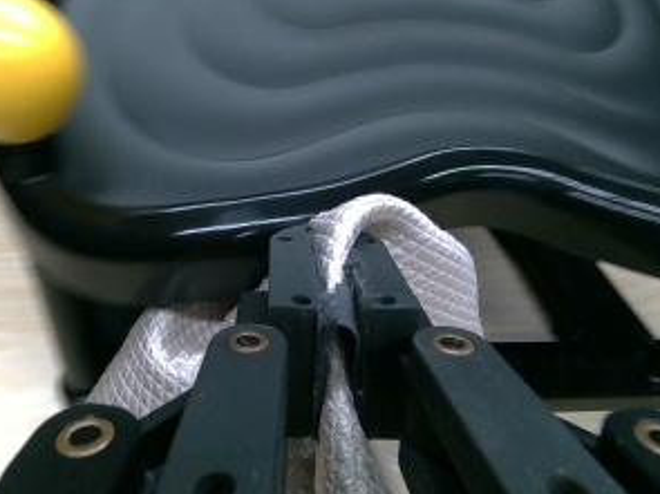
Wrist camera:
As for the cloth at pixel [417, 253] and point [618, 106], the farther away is point [618, 106].
